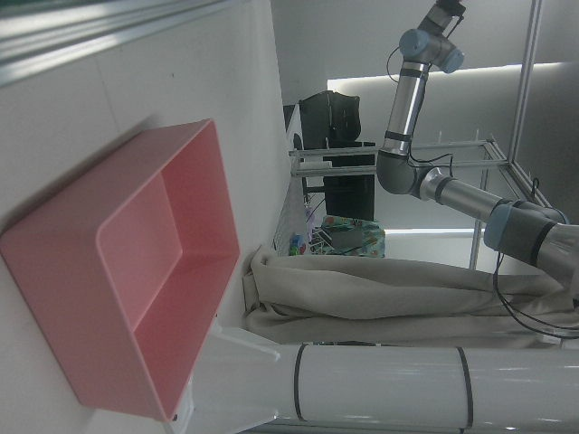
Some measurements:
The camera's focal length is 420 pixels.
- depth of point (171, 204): 59.8 cm
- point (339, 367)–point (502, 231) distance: 52.1 cm
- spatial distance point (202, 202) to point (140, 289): 14.4 cm
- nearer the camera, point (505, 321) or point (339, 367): point (339, 367)
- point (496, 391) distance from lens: 52.7 cm
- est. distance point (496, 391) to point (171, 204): 49.8 cm
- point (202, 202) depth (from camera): 58.8 cm
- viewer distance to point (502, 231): 88.7 cm
